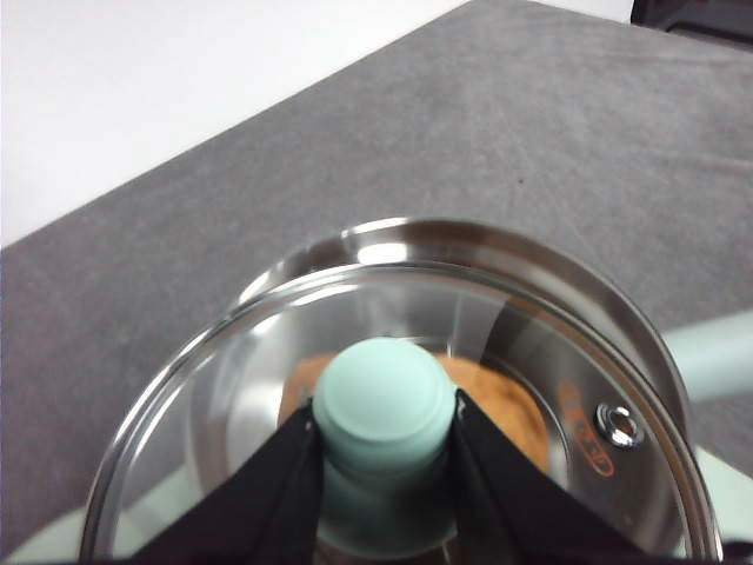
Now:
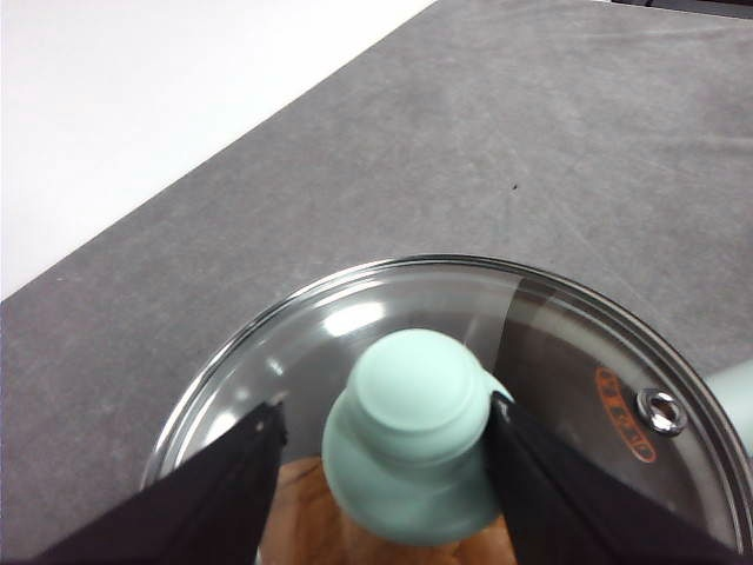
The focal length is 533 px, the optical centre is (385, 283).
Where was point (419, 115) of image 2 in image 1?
[437, 107]
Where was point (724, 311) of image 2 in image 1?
[698, 309]
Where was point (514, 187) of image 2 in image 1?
[520, 181]
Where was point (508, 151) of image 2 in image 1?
[518, 148]
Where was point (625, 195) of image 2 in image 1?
[621, 199]
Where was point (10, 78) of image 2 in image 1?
[63, 24]
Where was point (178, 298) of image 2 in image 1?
[197, 248]
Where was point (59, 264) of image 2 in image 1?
[85, 207]
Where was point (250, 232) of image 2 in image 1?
[268, 196]
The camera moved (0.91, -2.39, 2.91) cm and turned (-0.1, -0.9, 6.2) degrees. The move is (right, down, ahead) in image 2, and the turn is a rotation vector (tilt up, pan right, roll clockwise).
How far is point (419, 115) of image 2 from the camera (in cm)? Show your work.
In image 1: (437, 107)
Lens distortion: small
Corrected for the turn = (437, 107) rotated by (0.1, 0.9, -6.2) degrees = (426, 101)
Shift in y = 101 - 115 = -14 px
Pixels from centre = 101 - 283 = -182 px
Depth = (focal length · move down - pixels from centre · move ahead) / shift = (533 · (-2.39) - (-182) · 2.91) / (-14) = (-1273.87 - (-529.62)) / (-14) = -744.25 / (-14) = 53.2 cm
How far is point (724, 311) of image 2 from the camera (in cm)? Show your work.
In image 1: (698, 309)
Lens distortion: small
Corrected for the turn = (698, 309) rotated by (0.1, 0.9, -6.2) degrees = (710, 274)
Shift in y = 274 - 311 = -37 px
Pixels from centre = 274 - 283 = -9 px
Depth = (focal length · move down - pixels from centre · move ahead) / shift = (533 · (-2.39) - (-9) · 2.91) / (-37) = (-1273.87 - (-26.19)) / (-37) = -1247.68 / (-37) = 33.7 cm
